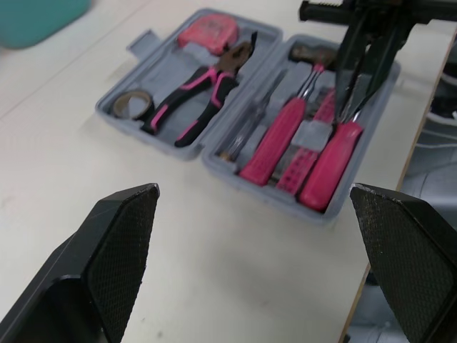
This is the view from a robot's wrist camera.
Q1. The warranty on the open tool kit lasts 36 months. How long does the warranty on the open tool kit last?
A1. The tool kit's warranty lasts 36 months.

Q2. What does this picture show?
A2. An open gray case of pink-and-black hand tools lies on a pale tabletop, with dark gripper parts in view.

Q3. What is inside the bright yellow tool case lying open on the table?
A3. The tool case is gray, not yellow; it holds hand tools.

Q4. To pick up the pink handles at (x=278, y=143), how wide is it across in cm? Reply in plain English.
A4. Maybe 2.1 centimetres.

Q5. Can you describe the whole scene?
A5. A gray tool case lies open on a pale table, holding pliers, a hammer and other tools with pink parts. Two black gripper fingers frame the bottom corners, and another dark mechanical gripper reaches in at the upper right. Part of a teal object sits in the upper left corner, and some cables are visible beyond the table's edge on the right.

